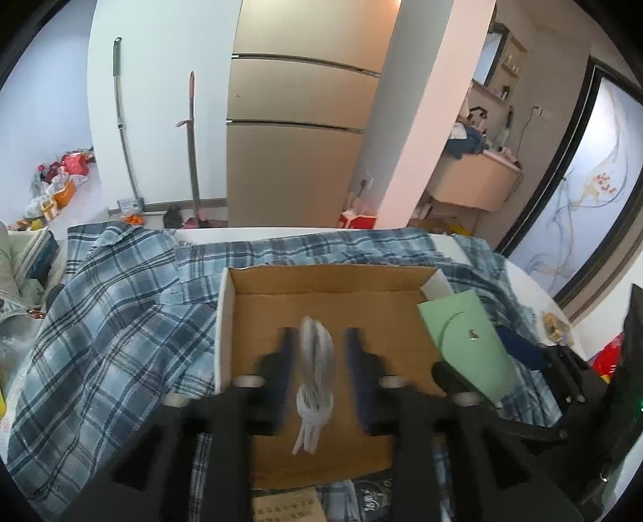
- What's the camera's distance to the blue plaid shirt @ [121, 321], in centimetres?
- 16.8 centimetres
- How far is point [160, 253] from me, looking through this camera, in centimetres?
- 25.0 centimetres
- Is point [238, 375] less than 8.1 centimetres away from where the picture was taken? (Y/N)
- N
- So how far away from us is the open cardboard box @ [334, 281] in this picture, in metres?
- 0.259 metres
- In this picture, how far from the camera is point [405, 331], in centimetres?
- 25.7 centimetres
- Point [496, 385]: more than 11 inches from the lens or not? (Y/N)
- N
